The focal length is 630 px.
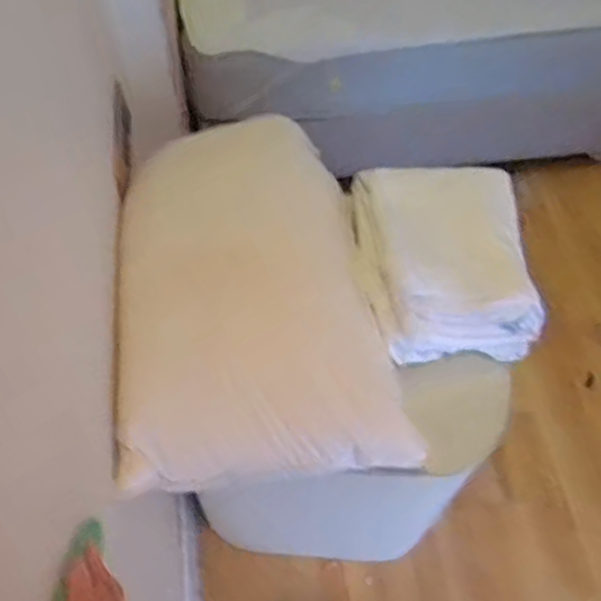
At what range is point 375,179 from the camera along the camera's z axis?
103.1 centimetres

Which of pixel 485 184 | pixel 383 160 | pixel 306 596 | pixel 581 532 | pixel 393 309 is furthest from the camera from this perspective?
pixel 383 160

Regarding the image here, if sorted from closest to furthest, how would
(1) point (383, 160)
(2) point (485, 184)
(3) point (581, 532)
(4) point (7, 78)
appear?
(4) point (7, 78)
(2) point (485, 184)
(3) point (581, 532)
(1) point (383, 160)

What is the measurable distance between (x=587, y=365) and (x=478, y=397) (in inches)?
26.33

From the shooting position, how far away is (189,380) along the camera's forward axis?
0.789 meters

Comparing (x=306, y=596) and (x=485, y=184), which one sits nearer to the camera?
(x=485, y=184)

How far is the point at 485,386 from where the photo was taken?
1.034m

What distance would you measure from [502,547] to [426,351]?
0.827m

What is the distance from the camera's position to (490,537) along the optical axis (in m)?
1.510

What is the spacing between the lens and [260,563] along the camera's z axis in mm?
1293

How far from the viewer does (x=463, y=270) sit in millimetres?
997

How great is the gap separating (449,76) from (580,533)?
1091 mm

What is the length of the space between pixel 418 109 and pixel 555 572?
1.185 metres

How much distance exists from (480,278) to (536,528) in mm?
826

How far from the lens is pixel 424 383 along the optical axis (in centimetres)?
104.5

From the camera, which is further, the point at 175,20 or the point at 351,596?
the point at 175,20

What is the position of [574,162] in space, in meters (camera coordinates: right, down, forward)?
(0.793, -0.397, 1.874)

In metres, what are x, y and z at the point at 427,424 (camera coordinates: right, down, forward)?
(0.221, 0.215, 1.084)

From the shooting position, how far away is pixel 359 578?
1.300m

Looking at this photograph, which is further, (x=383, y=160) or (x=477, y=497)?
(x=383, y=160)

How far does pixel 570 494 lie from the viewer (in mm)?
1461

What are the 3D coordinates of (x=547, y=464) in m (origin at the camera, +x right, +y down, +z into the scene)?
(0.579, 0.386, 1.465)

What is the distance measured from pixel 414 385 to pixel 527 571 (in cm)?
77.7
